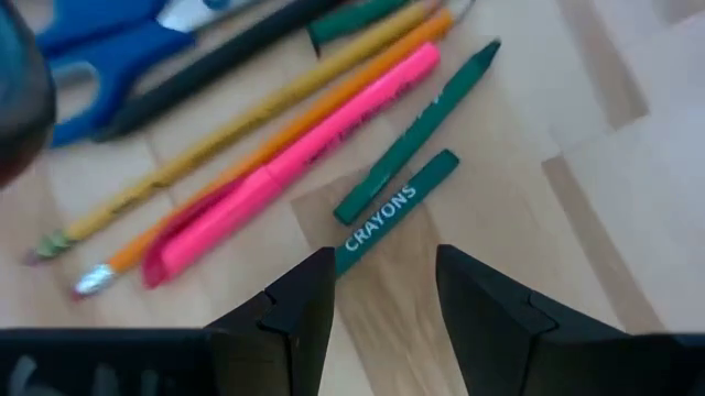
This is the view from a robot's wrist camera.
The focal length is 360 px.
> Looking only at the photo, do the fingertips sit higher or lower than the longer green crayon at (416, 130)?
lower
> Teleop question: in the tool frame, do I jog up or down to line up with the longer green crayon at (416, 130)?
up
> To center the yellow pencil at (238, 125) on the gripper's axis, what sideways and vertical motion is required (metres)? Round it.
left by 0.05 and up by 0.04
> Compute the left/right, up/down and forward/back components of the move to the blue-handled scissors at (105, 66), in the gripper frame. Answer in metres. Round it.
left by 0.11, up by 0.06 and forward by 0.05
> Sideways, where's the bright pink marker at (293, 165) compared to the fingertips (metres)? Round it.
left by 0.03
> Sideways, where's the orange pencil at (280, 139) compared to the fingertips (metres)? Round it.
left by 0.04
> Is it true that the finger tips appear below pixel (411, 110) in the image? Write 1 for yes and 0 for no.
1
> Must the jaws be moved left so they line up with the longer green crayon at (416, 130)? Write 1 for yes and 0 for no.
0
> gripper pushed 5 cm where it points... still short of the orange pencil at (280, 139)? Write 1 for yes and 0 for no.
0
